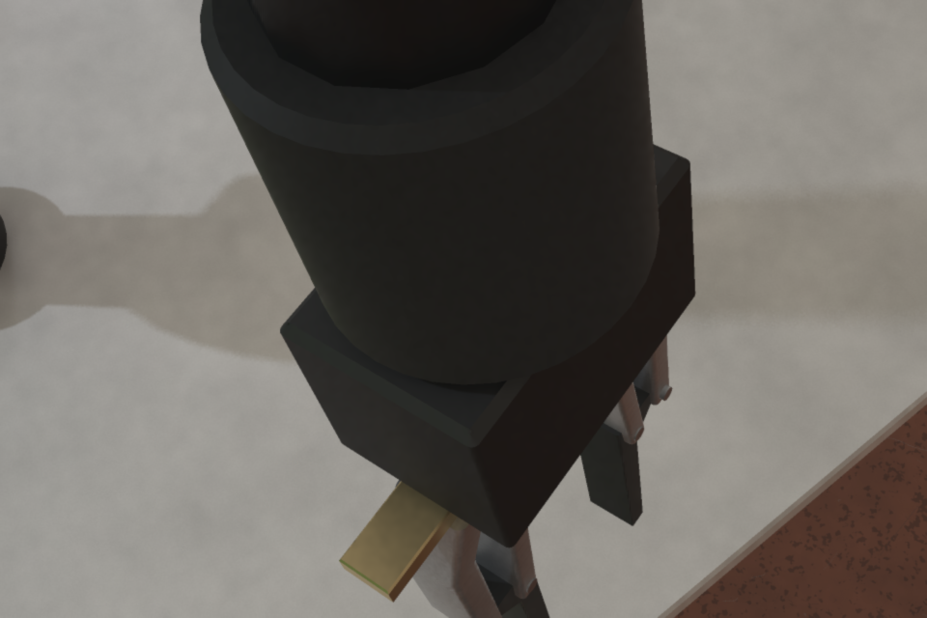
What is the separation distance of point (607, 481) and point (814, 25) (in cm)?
44.4

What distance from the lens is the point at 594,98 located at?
196 mm

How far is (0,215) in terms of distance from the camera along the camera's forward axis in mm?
704

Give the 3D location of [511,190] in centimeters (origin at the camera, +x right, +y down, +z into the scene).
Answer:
(0.7, -1.8, 19.9)

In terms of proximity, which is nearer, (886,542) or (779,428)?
(779,428)

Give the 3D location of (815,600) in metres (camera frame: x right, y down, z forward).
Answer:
(0.327, 0.270, 1.218)

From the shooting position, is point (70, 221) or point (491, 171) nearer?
point (491, 171)

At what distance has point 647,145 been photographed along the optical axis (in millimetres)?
226

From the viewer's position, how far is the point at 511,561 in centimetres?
33.5

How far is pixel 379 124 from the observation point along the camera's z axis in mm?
187

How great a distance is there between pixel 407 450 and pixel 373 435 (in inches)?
0.45

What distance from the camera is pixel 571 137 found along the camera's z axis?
0.197 metres

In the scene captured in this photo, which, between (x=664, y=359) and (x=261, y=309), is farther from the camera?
(x=261, y=309)

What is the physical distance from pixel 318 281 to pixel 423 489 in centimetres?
7.0

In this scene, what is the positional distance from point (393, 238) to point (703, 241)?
506 mm

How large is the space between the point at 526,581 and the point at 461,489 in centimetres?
8.7

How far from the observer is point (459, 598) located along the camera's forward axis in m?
0.318

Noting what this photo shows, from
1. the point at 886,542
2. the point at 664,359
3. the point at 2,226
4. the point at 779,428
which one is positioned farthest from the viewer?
the point at 886,542

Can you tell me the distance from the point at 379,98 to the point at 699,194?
53.6 cm

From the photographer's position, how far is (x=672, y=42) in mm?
753

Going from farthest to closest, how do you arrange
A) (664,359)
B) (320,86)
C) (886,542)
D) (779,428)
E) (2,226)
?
(886,542), (2,226), (779,428), (664,359), (320,86)

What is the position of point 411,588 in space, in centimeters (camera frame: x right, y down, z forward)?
(-2.4, 13.0, 61.2)

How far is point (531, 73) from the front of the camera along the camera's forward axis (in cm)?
18.7
